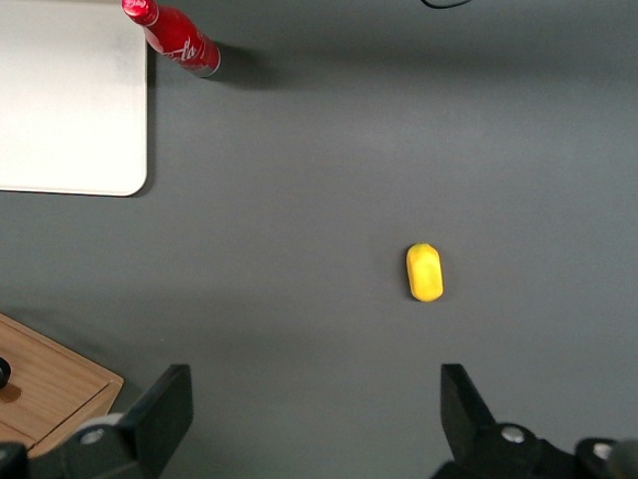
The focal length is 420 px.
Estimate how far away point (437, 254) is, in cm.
57.4
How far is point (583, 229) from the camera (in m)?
0.604
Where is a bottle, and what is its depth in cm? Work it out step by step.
Location: (172, 34)
Edges: (154, 48), (186, 17)
Apparent size = sqrt((186 - 154)^2 + (48 - 17)^2) = 45 px
Actual size ≈ 5.0 cm
Depth = focal length * actual size / apparent size = 420 * 5.0 / 45 = 46.7 cm
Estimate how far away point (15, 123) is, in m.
0.588
